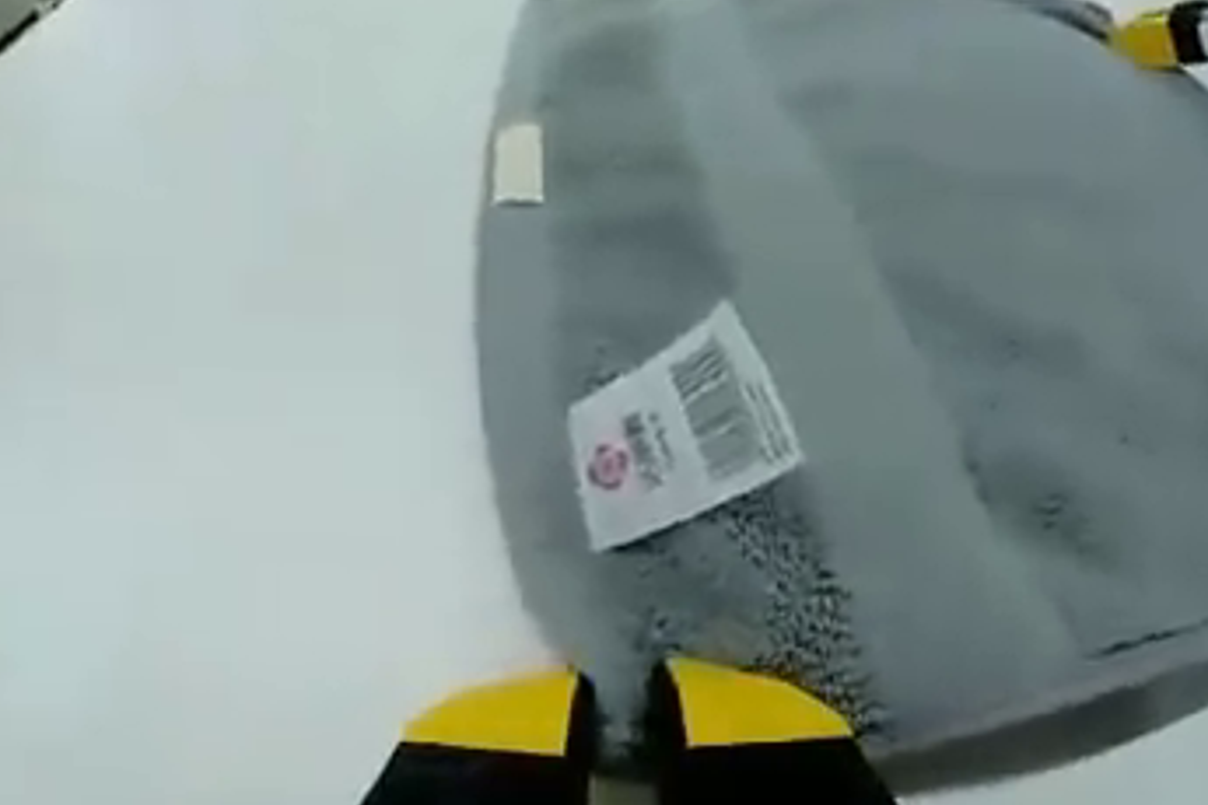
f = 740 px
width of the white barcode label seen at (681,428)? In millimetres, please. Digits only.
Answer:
45
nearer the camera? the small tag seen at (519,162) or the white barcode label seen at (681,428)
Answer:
white barcode label
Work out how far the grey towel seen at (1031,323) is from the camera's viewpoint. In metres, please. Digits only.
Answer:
0.174
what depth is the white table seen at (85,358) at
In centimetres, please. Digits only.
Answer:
17.1
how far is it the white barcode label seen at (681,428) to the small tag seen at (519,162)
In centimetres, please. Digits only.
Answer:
12.3
